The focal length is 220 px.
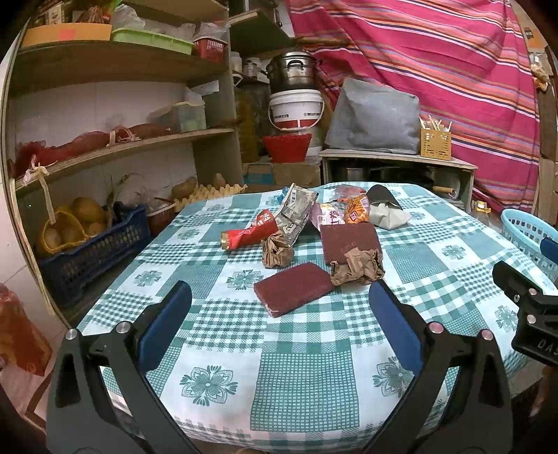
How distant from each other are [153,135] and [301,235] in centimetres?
54.1

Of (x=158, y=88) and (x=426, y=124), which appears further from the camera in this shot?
(x=426, y=124)

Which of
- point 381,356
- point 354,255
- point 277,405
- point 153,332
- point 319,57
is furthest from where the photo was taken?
point 319,57

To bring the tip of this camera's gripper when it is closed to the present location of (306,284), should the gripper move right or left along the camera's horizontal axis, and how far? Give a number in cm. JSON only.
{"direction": "right", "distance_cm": 3.2}

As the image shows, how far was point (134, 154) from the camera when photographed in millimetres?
665

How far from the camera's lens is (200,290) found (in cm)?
25.7

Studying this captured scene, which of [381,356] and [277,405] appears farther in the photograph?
[381,356]

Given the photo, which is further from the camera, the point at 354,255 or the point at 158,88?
the point at 158,88

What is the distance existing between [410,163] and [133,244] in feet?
4.218

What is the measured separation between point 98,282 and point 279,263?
452 millimetres

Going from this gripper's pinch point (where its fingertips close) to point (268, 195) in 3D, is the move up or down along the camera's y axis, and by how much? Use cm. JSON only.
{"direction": "up", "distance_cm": 10.5}

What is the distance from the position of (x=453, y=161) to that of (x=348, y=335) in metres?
1.011

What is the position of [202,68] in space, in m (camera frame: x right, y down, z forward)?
(-0.313, -0.629, 0.676)

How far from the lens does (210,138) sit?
92.9 cm

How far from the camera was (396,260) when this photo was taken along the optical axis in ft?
0.887

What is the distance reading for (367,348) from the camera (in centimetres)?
15.7

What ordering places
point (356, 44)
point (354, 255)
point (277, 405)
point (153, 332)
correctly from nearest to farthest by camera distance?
point (153, 332), point (277, 405), point (354, 255), point (356, 44)

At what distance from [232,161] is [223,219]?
1.769ft

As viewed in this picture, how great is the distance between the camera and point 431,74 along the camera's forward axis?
31.41 inches

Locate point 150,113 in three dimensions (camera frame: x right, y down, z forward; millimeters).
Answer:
(-511, -429, 663)

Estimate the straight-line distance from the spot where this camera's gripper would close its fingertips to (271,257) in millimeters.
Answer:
157

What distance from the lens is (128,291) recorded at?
9.86 inches

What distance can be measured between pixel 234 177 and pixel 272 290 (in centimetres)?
80.4

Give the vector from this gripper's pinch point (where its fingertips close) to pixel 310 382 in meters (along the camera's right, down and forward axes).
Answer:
(0.025, 0.093, 0.005)

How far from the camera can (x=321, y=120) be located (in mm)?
1118

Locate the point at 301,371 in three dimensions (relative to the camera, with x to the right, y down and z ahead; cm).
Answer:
(1.8, 12.4, 14.7)

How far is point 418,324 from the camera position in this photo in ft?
0.213
